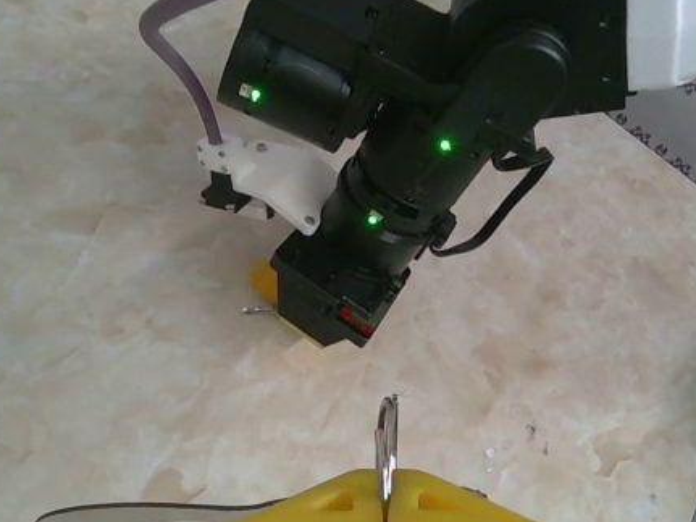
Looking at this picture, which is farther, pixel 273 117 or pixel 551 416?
pixel 551 416

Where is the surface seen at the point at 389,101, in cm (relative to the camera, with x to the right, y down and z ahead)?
(1.8, -6.6, 26.6)

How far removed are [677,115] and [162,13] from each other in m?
0.66

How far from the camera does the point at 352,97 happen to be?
262 mm

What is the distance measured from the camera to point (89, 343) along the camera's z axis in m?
0.39

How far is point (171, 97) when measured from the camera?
0.52 meters

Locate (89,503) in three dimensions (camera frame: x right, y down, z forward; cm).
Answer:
(-13.9, 13.1, 34.5)

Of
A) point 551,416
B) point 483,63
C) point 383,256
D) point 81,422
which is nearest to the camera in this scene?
point 483,63

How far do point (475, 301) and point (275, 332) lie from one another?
0.528 feet

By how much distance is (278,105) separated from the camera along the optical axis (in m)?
0.27

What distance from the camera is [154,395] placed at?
1.266ft

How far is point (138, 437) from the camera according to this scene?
0.37 meters

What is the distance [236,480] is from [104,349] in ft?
0.37

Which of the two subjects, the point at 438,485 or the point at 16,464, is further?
the point at 16,464

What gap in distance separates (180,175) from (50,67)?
5.45 inches

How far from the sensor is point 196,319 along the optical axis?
42.1 centimetres

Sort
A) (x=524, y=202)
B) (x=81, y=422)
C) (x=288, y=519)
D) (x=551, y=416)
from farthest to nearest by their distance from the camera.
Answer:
(x=524, y=202) → (x=551, y=416) → (x=81, y=422) → (x=288, y=519)

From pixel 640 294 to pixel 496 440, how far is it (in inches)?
8.45

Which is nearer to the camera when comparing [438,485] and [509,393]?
[438,485]

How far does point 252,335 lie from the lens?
1.393 feet

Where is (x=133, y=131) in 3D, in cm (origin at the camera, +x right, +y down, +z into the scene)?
(-16.2, -9.8, 49.1)

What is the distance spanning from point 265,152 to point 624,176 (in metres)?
0.43

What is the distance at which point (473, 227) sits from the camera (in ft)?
1.75
